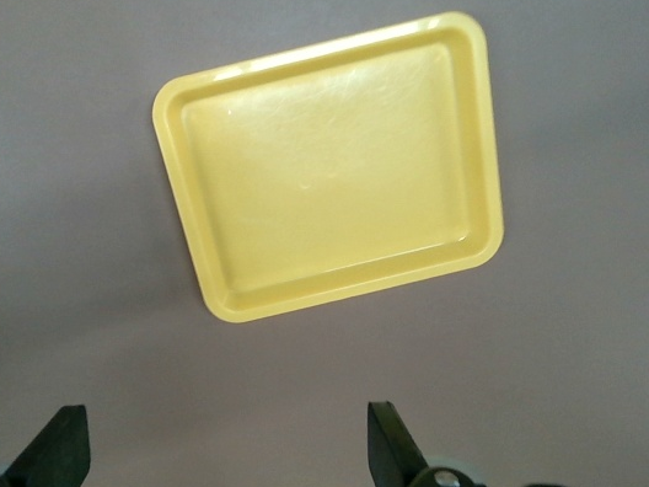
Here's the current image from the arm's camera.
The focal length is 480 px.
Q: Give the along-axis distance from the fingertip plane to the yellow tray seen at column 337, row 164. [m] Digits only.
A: 0.360
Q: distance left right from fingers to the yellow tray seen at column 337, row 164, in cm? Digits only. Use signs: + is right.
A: +9.7
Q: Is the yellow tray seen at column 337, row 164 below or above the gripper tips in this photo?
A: above
